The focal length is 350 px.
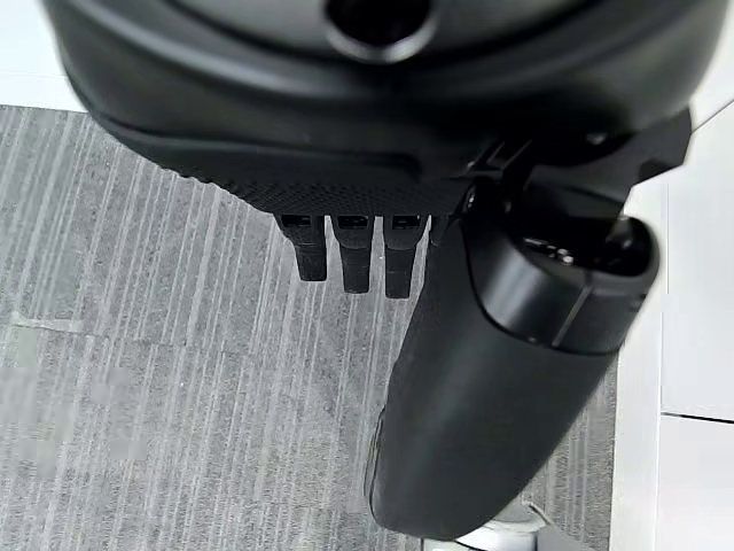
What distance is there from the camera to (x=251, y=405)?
56.3cm

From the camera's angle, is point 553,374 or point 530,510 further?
point 530,510

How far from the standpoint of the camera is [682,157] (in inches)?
2.36

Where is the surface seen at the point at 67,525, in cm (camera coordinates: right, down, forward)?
(-48.1, 35.8, 51.3)

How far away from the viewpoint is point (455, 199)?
71mm

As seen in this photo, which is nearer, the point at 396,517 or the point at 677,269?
the point at 396,517

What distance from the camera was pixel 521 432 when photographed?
0.235 feet

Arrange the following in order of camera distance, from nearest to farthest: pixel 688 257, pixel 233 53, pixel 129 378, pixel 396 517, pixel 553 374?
pixel 233 53 → pixel 553 374 → pixel 396 517 → pixel 688 257 → pixel 129 378

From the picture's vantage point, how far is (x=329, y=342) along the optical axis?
58.6 cm

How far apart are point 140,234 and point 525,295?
0.701 meters

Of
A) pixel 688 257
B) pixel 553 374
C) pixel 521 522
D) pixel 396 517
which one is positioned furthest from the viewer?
pixel 688 257

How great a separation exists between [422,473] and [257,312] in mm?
548

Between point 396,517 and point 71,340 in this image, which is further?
point 71,340

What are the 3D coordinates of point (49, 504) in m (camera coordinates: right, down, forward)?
(-0.510, 0.329, 0.516)

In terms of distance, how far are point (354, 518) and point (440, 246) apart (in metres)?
0.597

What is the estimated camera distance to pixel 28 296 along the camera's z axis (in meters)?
0.563

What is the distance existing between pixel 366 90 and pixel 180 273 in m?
0.643

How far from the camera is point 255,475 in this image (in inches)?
21.49

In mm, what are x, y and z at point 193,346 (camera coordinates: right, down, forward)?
(-314, 95, 572)

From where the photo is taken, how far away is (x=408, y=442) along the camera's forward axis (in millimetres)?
84

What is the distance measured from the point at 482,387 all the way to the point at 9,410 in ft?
2.573

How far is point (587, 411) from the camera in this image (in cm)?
58.1

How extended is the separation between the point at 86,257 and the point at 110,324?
12.2cm
